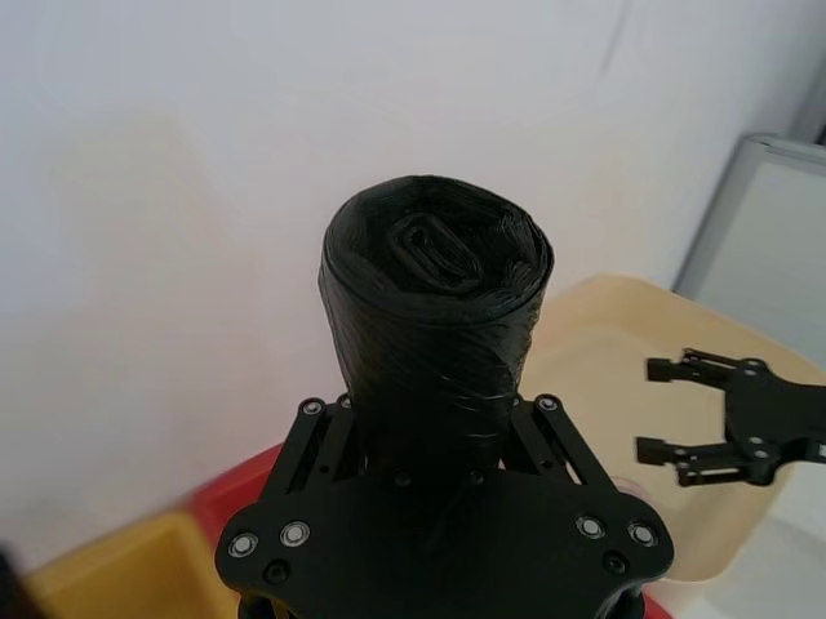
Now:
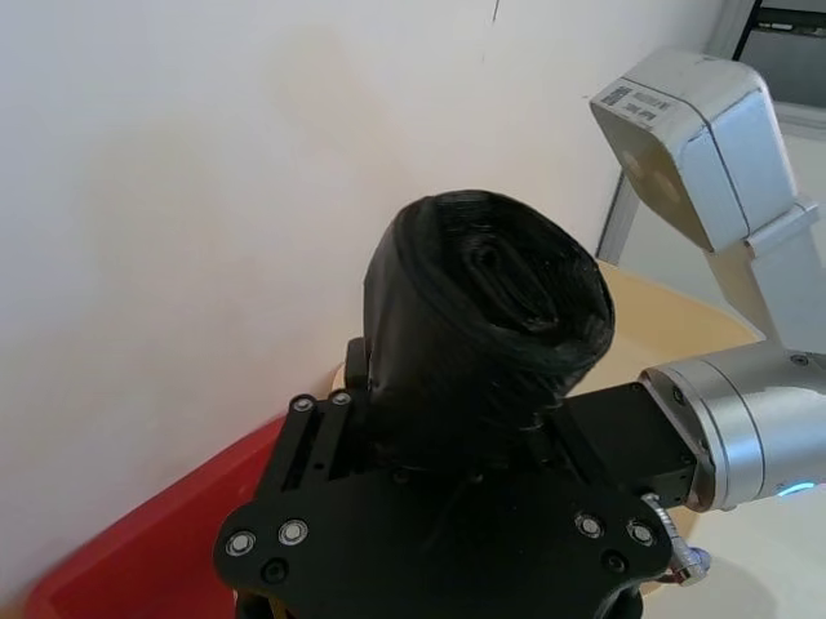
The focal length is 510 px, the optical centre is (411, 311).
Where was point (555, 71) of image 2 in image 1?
[649, 117]
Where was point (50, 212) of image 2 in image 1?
[266, 209]
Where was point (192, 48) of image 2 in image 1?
[374, 95]
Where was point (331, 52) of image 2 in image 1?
[468, 98]
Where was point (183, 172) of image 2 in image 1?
[352, 186]
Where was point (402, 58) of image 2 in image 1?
[520, 104]
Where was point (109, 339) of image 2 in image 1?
[280, 310]
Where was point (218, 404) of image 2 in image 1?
[341, 377]
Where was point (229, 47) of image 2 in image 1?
[398, 94]
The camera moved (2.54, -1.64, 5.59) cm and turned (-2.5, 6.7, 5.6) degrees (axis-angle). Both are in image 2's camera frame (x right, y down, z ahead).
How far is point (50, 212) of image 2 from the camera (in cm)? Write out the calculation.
Same point in image 1: (266, 209)
Lens distortion: small
Without the rotation = (266, 209) rotated by (2.5, -6.7, -5.6) degrees = (186, 199)
Disparity in x = 186 - 50 = 136 px
Pixels from centre = 186 - 411 = -225 px
Depth = (focal length * move right - pixels from centre * move ahead) / disparity = (510 * 2.54 - (-225) * 5.59) / 136 = (1295.4 - (-1257.75)) / 136 = 2553.15 / 136 = 18.8 cm
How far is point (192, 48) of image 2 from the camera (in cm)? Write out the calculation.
Same point in image 1: (374, 95)
Lens distortion: small
Without the rotation = (374, 95) rotated by (2.5, -6.7, -5.6) degrees = (289, 72)
Disparity in x = 289 - 192 = 97 px
Pixels from centre = 289 - 411 = -122 px
Depth = (focal length * move right - pixels from centre * move ahead) / disparity = (510 * 2.54 - (-122) * 5.59) / 97 = (1295.4 - (-681.98)) / 97 = 1977.38 / 97 = 20.4 cm
